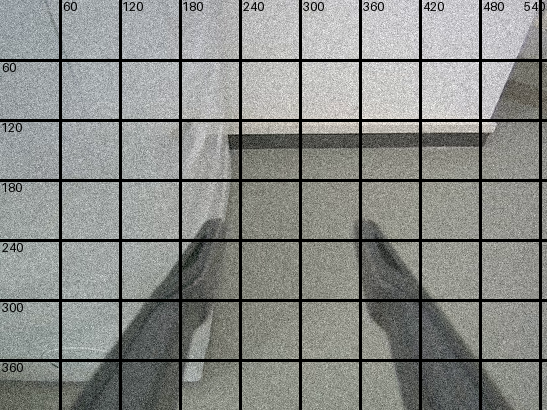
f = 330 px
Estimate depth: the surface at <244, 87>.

It's about 77.5 cm away.

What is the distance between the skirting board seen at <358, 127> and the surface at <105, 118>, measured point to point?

My estimate is 71.9 cm.

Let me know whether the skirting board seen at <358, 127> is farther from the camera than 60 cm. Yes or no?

Yes.

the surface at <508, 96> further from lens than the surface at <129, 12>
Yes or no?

Yes.

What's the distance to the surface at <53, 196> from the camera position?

Estimated at 20.5 cm.

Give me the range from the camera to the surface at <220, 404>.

Depth: 43.2 cm.

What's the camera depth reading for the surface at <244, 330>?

About 51.2 cm from the camera.

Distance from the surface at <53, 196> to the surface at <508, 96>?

It comes to 135.8 cm.

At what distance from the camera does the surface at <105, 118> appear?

Its depth is about 18.8 cm.

